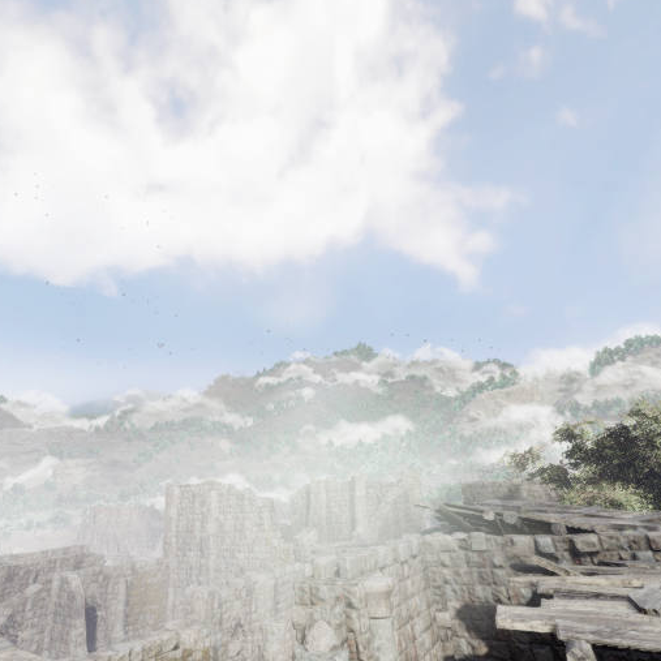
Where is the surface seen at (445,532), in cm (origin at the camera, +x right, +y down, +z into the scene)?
(378, 700, 1384)

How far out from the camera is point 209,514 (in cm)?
3357

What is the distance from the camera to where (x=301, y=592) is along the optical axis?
729 centimetres

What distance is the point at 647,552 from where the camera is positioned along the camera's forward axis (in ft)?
33.0

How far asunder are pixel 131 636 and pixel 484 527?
99.3 feet

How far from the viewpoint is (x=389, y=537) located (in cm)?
2928

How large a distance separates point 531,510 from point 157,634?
14.8 m

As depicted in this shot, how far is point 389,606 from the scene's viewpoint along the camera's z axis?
7.20m

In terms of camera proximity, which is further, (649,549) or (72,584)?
(72,584)

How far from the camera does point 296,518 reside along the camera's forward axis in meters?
40.2

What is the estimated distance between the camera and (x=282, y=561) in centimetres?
2939

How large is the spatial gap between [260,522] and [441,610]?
23.3 m

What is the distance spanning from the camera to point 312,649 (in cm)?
645

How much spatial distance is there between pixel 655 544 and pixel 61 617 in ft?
107

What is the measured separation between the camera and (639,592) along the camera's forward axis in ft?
23.0

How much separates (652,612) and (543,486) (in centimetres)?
2339

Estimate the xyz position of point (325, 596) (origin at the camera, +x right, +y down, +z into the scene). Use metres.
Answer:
(-0.12, 4.82, 7.11)

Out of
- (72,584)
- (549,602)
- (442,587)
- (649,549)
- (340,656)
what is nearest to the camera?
(340,656)

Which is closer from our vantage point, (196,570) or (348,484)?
(196,570)

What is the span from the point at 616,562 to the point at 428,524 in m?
53.0

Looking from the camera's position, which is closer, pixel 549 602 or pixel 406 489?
pixel 549 602

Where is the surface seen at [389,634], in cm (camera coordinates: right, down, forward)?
(99, 536, 696)

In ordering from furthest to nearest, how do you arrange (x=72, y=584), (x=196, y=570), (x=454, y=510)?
1. (x=196, y=570)
2. (x=72, y=584)
3. (x=454, y=510)
